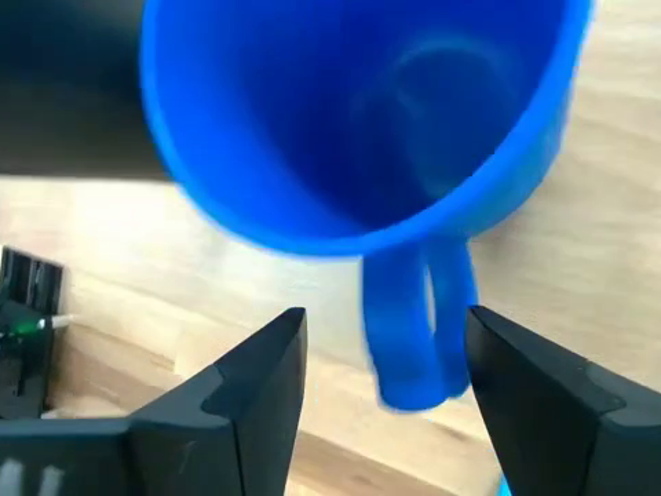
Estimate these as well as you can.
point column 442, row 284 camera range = 0.112 m
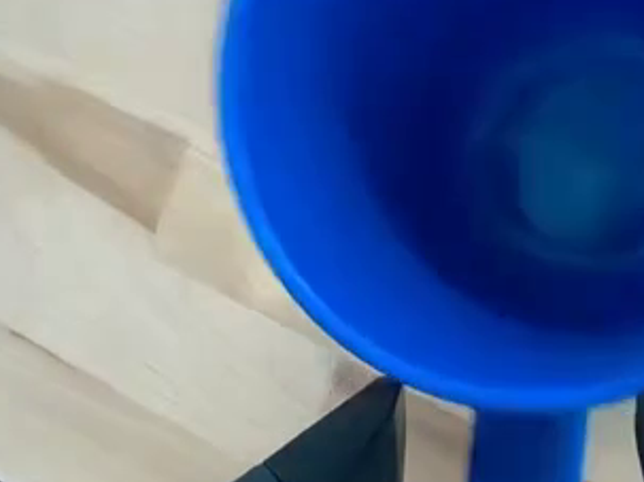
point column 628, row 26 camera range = 0.143 m
